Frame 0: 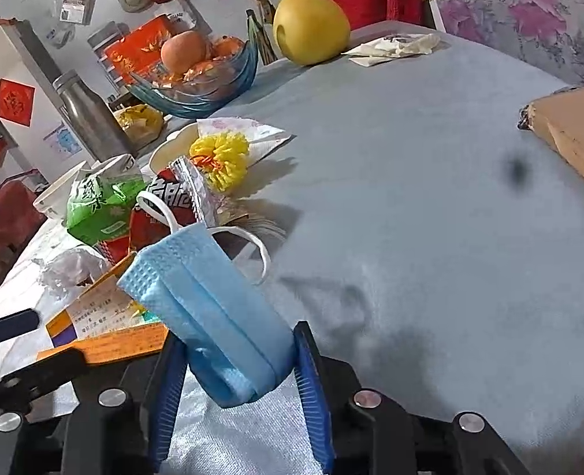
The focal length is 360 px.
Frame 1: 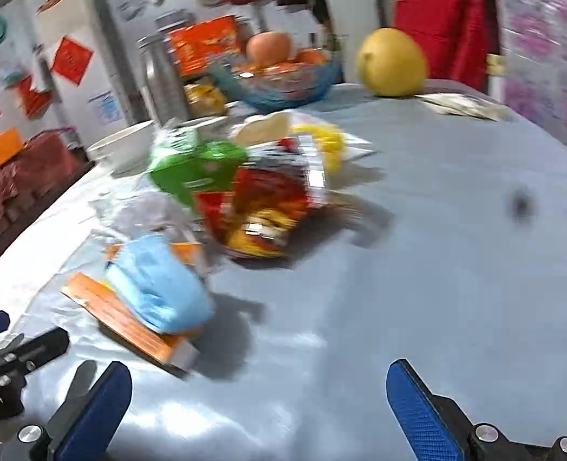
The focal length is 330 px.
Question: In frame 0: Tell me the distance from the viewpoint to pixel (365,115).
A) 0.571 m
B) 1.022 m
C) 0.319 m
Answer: C

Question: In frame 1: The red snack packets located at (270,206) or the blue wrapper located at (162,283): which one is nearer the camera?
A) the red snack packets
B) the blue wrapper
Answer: B

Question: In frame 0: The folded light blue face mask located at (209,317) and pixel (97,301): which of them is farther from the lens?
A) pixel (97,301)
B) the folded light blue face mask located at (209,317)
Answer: A

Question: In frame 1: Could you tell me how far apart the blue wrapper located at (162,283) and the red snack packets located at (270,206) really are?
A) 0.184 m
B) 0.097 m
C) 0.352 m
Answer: B

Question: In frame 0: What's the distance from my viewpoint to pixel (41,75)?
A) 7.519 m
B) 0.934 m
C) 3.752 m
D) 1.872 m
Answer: D

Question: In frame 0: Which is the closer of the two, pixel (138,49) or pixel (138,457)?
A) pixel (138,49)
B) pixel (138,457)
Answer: B

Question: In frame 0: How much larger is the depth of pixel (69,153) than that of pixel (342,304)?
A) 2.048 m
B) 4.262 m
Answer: A

